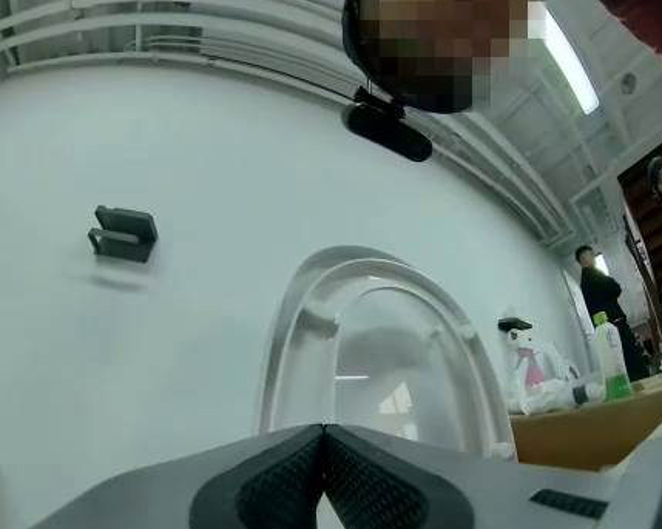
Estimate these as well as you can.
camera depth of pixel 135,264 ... 0.545 meters
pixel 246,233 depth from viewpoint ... 0.754 meters
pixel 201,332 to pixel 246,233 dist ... 0.359 meters
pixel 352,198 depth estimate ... 1.124 meters
